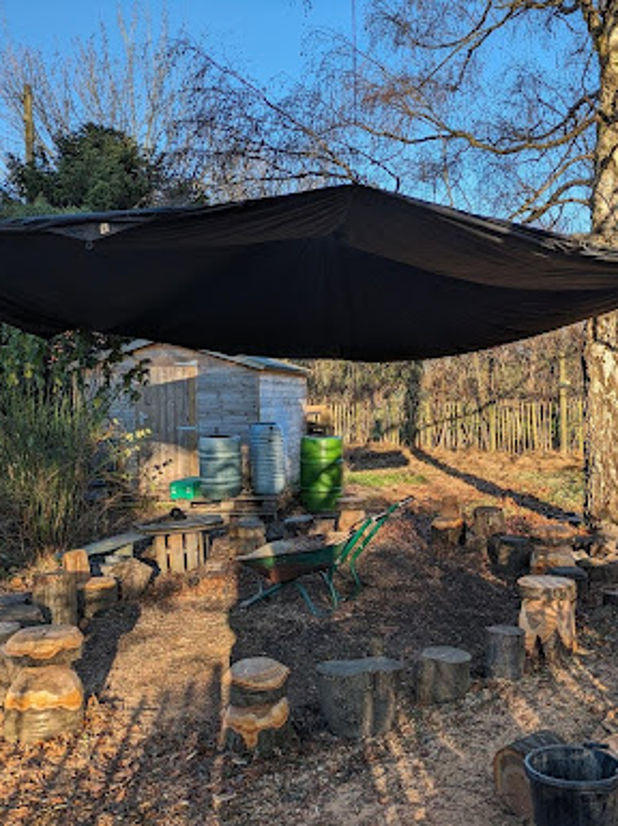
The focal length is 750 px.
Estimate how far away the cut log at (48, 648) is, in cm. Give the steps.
Edge pixels: (3, 648), (84, 643)
Physical span ~ 38.5 cm
Apparent span = sqrt((84 - 3)**2 + (648 - 643)**2) = 81 px
Depth = focal length * physical span / apparent span = 750 * 38.5 / 81 = 356.5 cm
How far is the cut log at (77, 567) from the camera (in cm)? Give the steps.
Edge pixels: (81, 548), (81, 586)
Physical span ~ 27.3 cm
Apparent span = 586 - 548 = 38 px
Depth = focal length * physical span / apparent span = 750 * 27.3 / 38 = 538.8 cm
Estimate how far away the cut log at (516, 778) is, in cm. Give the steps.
Edge pixels: (549, 730), (512, 814)
Physical span ~ 32.9 cm
Apparent span = sqrt((549 - 512)**2 + (814 - 730)**2) = 92 px
Depth = focal length * physical span / apparent span = 750 * 32.9 / 92 = 268.2 cm
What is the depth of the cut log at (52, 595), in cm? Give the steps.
Edge pixels: (55, 571), (55, 625)
Physical span ~ 34.1 cm
Apparent span = 625 - 571 = 54 px
Depth = focal length * physical span / apparent span = 750 * 34.1 / 54 = 473.6 cm
